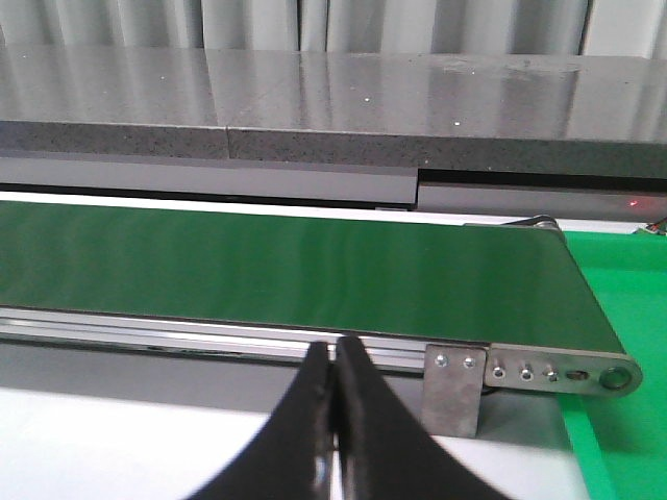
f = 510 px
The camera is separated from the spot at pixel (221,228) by 41.8 centimetres.
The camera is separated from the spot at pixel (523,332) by 29.6 centimetres.
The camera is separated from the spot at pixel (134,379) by 36.9 centimetres.
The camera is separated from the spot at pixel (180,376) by 37.1 centimetres.
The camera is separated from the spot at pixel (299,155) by 58.7 centimetres.
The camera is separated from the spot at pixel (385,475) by 6.6 centimetres.
